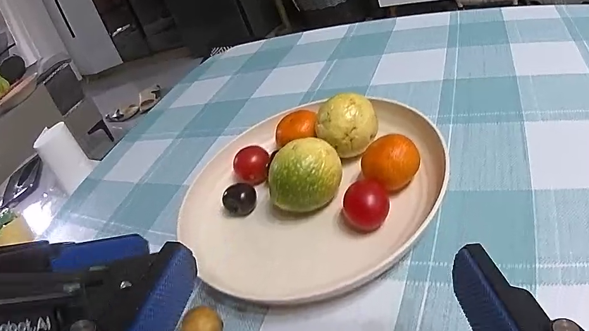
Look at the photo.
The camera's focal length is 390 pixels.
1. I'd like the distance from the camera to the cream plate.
26.1cm
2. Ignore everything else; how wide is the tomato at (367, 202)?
3.1cm
